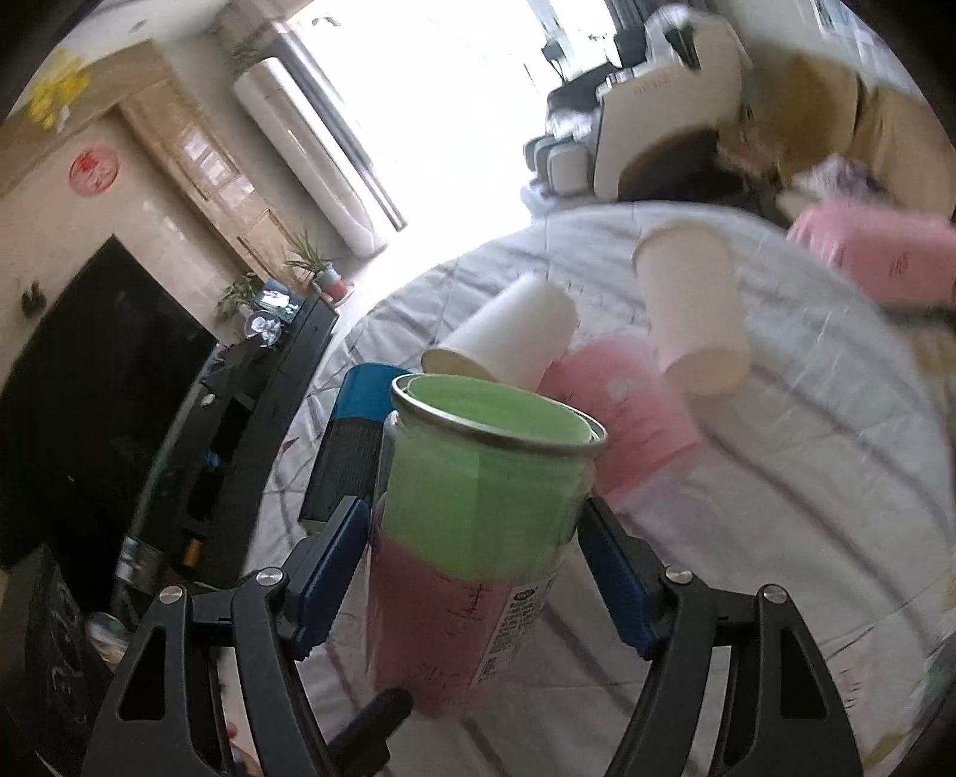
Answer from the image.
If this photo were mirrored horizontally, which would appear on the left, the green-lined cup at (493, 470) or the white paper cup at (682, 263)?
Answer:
the white paper cup
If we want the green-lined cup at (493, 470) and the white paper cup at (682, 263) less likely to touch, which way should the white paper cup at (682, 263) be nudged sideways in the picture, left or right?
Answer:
right
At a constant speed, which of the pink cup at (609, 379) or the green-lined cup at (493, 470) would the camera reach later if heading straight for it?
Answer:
the pink cup
